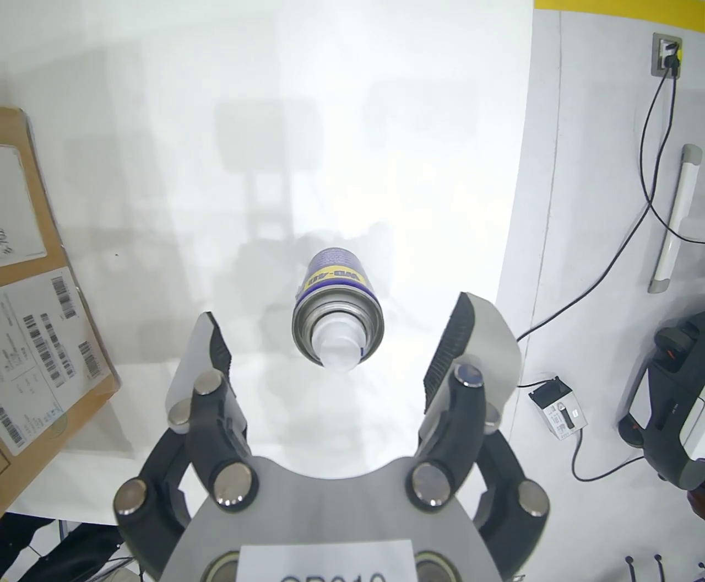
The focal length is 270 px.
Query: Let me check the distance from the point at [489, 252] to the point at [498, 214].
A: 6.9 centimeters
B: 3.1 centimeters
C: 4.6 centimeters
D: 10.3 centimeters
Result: B
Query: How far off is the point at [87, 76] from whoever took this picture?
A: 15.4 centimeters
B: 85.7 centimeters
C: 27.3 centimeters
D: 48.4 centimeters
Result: A
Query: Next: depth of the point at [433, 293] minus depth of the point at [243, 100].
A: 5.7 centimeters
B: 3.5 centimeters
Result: A
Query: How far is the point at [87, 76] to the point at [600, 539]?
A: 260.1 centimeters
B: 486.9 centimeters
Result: A
